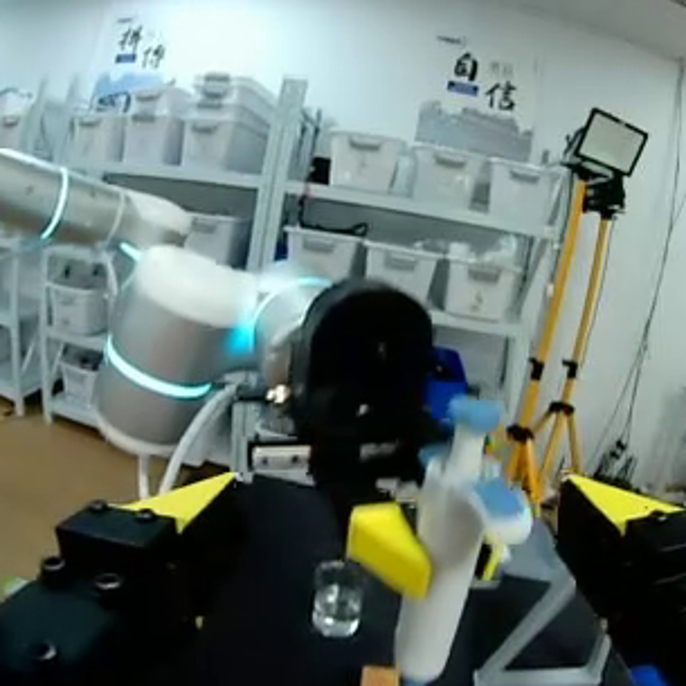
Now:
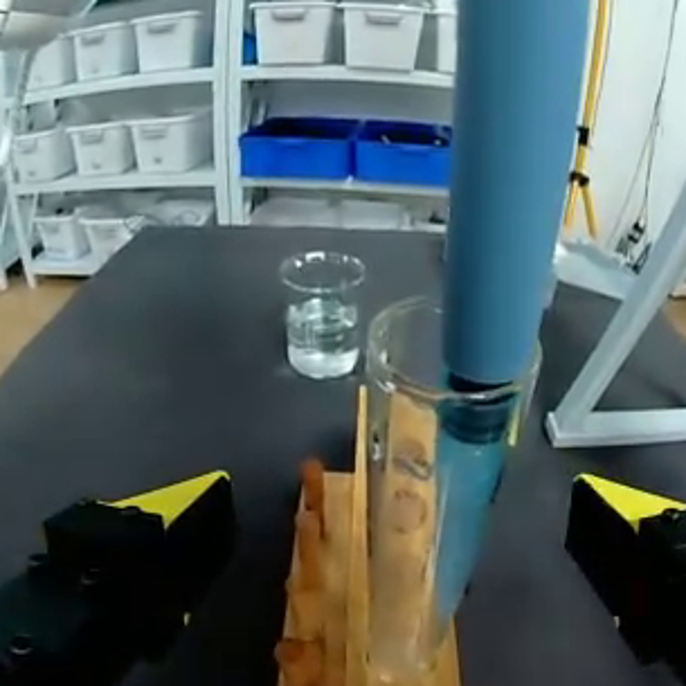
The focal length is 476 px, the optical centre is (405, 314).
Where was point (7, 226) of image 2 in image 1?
[33, 356]
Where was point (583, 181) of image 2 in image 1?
[569, 410]
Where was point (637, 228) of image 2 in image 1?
[620, 445]
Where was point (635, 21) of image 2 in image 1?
[630, 249]
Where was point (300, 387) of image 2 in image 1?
[321, 642]
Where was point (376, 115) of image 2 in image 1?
hidden
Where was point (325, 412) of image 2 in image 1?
[336, 660]
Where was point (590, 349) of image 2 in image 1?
[517, 624]
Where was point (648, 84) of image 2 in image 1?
[639, 310]
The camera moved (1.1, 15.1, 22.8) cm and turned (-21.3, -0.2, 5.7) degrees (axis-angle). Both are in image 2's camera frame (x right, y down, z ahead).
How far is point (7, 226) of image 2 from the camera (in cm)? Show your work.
Match in image 1: (33, 356)
Lens distortion: too large to triangulate
Depth: about 187.8 cm
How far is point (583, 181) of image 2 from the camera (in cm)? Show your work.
Match in image 1: (569, 410)
Lens distortion: too large to triangulate
Depth: about 184.8 cm
